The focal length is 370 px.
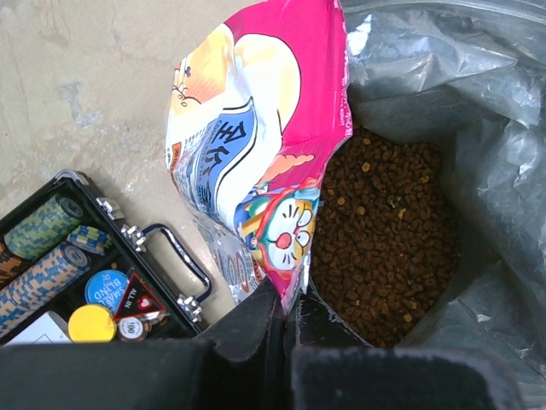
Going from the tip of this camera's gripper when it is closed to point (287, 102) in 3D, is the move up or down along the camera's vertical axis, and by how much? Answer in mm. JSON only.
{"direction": "up", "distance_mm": 63}

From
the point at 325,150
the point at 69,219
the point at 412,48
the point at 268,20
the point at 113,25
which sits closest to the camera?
the point at 325,150

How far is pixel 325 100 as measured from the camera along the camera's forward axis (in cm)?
12.6

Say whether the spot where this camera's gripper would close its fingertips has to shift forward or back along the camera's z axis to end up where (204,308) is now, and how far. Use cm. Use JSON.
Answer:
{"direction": "forward", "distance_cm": 28.1}

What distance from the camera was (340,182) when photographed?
1.048ft

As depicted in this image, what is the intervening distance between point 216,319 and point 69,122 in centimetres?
28.2

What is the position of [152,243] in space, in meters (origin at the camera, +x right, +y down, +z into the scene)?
(-0.136, 0.043, 0.432)

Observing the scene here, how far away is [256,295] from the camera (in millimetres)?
105

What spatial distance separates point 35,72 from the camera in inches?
17.67

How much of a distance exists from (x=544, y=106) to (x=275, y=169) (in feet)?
0.516

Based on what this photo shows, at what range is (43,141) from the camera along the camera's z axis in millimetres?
448

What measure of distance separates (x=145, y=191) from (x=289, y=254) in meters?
0.363

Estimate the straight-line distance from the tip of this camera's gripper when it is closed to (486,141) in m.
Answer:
0.165

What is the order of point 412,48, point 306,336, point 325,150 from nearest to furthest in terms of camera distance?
point 306,336 < point 325,150 < point 412,48

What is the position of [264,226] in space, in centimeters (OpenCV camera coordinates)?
(-0.3, 0.7, 11.6)

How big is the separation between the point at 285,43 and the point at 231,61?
0.029 metres

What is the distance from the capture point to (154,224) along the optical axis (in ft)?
1.382

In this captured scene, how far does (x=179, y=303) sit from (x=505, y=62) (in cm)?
35.5

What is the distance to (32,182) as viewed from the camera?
44.8 centimetres

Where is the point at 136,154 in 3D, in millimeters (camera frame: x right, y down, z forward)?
(-156, -58, 439)

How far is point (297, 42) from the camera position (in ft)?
0.448

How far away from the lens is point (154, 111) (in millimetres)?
437

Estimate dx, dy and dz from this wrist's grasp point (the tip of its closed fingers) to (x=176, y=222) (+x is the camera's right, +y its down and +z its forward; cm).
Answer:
(-11.8, -0.5, 28.6)

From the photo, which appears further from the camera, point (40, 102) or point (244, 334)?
point (40, 102)

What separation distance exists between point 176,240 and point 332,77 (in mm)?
338

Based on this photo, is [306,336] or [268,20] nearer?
[306,336]

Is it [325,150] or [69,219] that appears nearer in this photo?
[325,150]
